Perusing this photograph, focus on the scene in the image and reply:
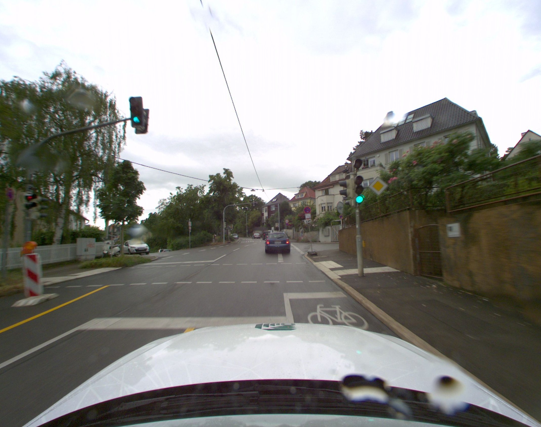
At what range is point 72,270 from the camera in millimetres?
11045

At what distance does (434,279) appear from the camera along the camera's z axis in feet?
20.4

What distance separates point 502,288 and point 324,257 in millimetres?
8130

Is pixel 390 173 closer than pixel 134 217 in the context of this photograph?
Yes

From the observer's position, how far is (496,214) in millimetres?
4456

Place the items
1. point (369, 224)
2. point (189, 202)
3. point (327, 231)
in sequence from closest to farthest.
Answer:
point (369, 224)
point (327, 231)
point (189, 202)

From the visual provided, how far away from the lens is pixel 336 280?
6.99m

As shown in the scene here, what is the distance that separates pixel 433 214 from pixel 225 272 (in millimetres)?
7004

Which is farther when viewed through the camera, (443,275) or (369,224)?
(369,224)

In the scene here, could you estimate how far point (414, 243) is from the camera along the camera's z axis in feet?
23.8

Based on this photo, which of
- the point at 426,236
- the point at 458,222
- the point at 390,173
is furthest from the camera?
the point at 390,173

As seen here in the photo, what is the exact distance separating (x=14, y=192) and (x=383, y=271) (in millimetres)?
11733

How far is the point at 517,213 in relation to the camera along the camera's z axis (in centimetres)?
407

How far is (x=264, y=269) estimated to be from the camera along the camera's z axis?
9.68m

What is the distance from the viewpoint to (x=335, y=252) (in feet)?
46.9

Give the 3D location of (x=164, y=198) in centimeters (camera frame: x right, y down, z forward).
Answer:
(-3109, -414, 7270)

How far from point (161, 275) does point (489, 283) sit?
935 centimetres

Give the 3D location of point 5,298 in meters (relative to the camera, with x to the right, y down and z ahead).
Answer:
(-7.06, 2.24, 6.46)

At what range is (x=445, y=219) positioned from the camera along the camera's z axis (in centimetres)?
578

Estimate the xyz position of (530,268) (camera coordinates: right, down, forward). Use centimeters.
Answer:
(413, 87, 382)

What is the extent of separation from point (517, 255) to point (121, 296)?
322 inches

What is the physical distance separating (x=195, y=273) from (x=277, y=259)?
192 inches

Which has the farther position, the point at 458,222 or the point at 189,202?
the point at 189,202
